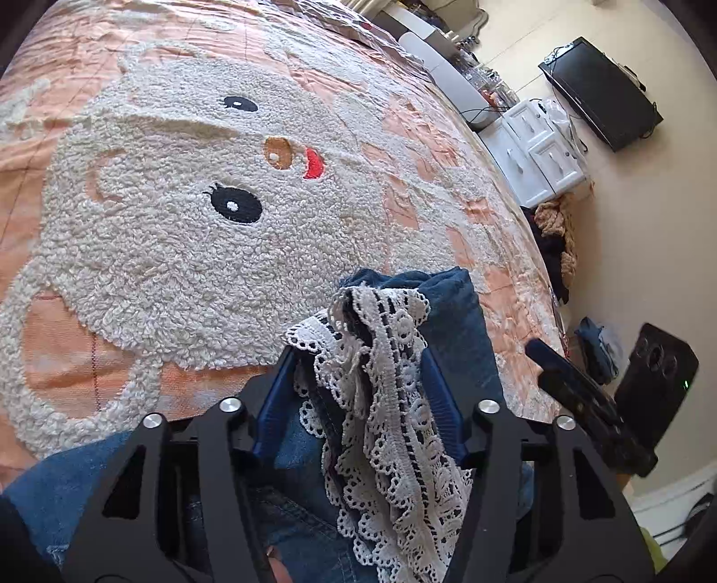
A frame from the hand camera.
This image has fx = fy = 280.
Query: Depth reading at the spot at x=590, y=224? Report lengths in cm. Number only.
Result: 110.9
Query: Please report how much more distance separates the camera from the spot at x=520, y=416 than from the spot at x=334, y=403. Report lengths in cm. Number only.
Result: 13.6
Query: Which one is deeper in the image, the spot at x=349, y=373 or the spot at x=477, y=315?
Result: spot at x=477, y=315
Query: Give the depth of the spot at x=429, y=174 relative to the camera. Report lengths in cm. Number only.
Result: 33.4
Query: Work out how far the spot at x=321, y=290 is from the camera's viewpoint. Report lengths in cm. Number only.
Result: 15.6
